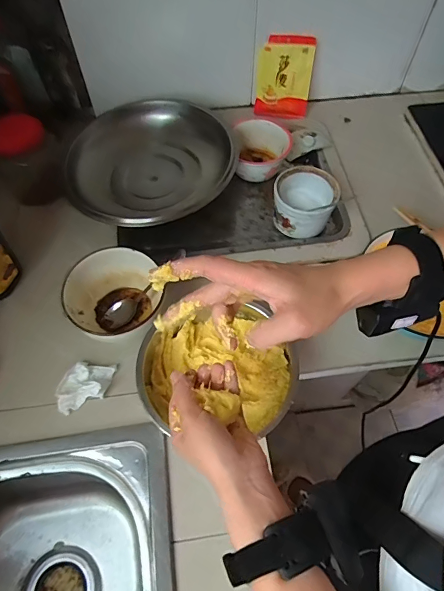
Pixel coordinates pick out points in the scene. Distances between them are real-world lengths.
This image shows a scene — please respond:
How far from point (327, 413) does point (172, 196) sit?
0.880m

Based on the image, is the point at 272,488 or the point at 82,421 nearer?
the point at 272,488

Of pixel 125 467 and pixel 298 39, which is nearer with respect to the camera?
pixel 125 467

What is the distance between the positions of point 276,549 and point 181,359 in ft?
0.950

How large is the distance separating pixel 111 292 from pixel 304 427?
85.4cm

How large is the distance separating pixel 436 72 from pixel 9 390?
1048 mm

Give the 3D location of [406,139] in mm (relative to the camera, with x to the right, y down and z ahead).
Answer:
(384, -326, 841)

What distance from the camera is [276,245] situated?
67.9 centimetres

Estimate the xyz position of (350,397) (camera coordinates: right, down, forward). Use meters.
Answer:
(0.401, 0.320, 1.262)

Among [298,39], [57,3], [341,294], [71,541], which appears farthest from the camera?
[298,39]

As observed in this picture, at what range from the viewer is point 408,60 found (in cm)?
87.0

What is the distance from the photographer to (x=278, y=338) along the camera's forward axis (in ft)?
0.955

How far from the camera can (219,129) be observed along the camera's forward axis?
0.726 metres

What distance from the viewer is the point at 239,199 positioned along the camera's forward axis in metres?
0.751

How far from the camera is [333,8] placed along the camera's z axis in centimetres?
78.4

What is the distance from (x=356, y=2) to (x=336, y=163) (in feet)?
0.978

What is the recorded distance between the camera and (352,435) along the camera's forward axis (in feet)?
4.065

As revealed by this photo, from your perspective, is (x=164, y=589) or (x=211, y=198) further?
(x=211, y=198)

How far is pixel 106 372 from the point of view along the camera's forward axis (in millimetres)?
563

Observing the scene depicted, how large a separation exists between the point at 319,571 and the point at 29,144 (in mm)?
700

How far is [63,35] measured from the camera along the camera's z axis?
727 mm

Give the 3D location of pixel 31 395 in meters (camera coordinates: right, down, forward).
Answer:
(-0.260, 0.137, 0.551)

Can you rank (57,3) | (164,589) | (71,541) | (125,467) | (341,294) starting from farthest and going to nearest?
(57,3) → (71,541) → (125,467) → (164,589) → (341,294)
